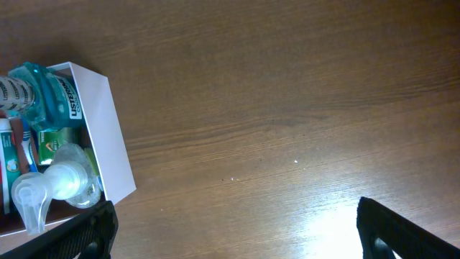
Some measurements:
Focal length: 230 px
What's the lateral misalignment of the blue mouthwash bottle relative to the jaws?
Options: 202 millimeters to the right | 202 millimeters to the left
202 millimeters to the left
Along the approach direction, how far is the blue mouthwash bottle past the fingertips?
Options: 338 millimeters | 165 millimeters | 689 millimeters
165 millimeters
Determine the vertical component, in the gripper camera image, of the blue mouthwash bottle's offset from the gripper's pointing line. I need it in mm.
3 millimeters up
